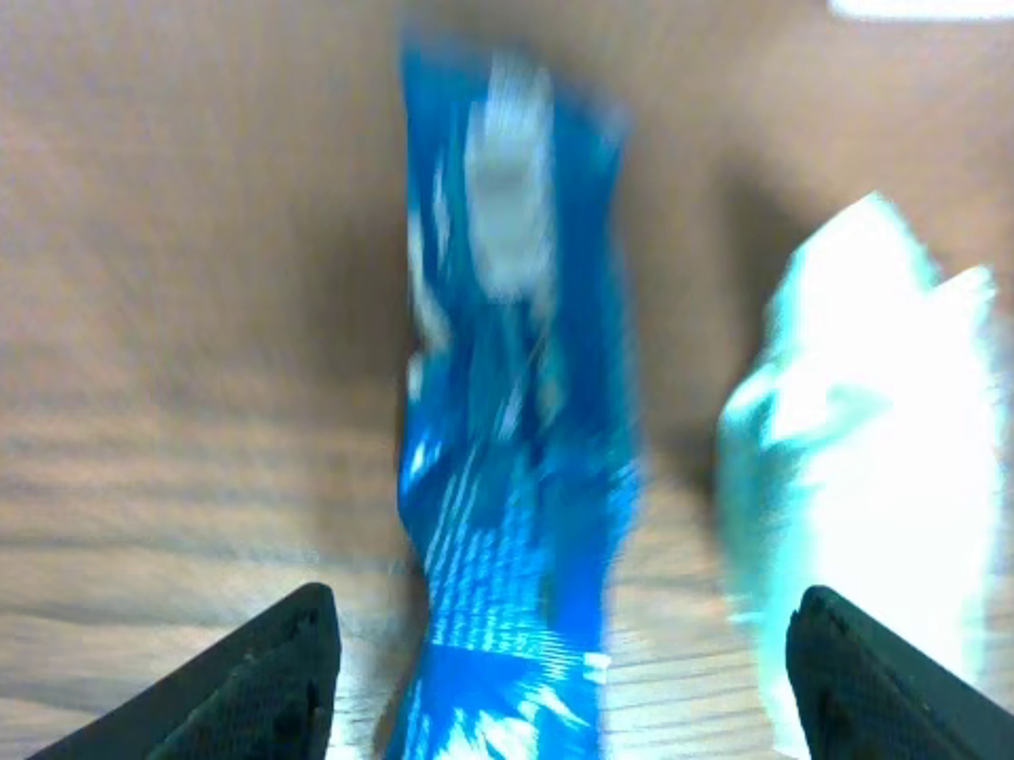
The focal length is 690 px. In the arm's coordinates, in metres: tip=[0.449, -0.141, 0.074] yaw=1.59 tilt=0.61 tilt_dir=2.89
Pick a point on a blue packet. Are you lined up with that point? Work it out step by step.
Blue packet: pixel (520, 478)
Going straight down, the gripper lands at: (514, 575)
Offset right in the picture ≈ 0.002 m
Offset up in the picture ≈ 0.019 m
Picture right, in the arm's axes = (cos(yaw), sin(yaw)) = (cos(1.59), sin(1.59)) = (-0.019, 1.000)
Picture up, in the arm's axes = (-sin(yaw), cos(yaw)) = (-1.000, -0.019)
Move = offset right × picture right + offset up × picture up = 0.002 × (-0.019, 1.000) + 0.019 × (-1.000, -0.019) = (-0.019, 0.002) m
Target = tip + move = (0.449, -0.141) + (-0.019, 0.002) = (0.430, -0.139) m
Length of the move = √((-0.019)² + 0.002²) = 0.019 m
Lined up (within 0.02 m)? 0.019 < 0.02, so yes
